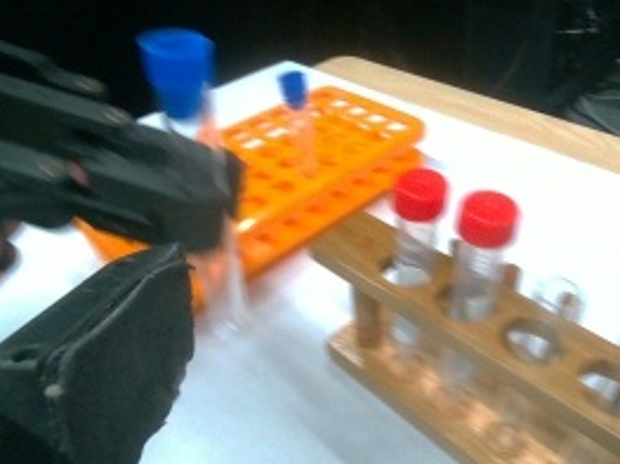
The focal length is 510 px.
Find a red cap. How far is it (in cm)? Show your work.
Position in the image: (489, 210)
Edge pixels: (460, 219), (517, 219)
Size in pixels = 517 - 460 = 57 px
Physical size ≈ 1.8 cm
Distance from the camera = focal length · physical size / size in pixels = 510 · 1.8 / 57 = 16.1 cm
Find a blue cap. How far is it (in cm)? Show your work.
Position in the image: (177, 50)
Edge pixels: (175, 29), (175, 116)
Size in pixels = 116 - 29 = 87 px
Physical size ≈ 2.2 cm
Distance from the camera = focal length · physical size / size in pixels = 510 · 2.2 / 87 = 12.9 cm
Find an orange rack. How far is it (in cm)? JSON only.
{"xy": [291, 203], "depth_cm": 33.1}
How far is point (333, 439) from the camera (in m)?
0.252
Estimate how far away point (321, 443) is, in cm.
25.0
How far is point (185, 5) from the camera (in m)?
1.170
